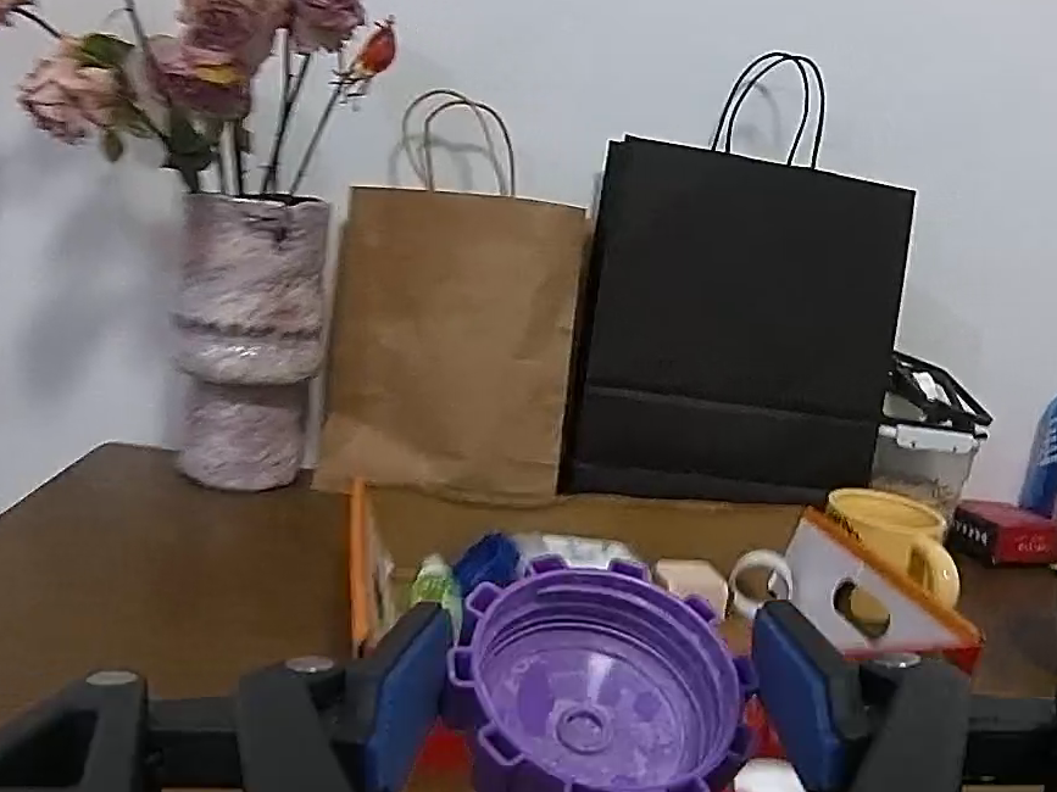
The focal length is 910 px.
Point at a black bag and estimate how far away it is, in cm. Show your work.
Pixel: (743, 286)
Endpoints: (589, 260), (898, 302)
Apparent size = sqrt((898 - 589)^2 + (302 - 260)^2) = 312 px
Real size: about 26.0 cm
Depth = focal length * real size / apparent size = 910 * 26.0 / 312 = 75.8 cm
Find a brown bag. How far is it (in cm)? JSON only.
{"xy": [459, 293], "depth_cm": 74.7}
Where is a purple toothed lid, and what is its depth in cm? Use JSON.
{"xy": [594, 693], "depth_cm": 14.8}
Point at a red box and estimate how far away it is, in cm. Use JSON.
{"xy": [1000, 534], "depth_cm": 79.9}
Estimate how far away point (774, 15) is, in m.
0.783
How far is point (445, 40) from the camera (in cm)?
76.0
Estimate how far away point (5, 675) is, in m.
0.381
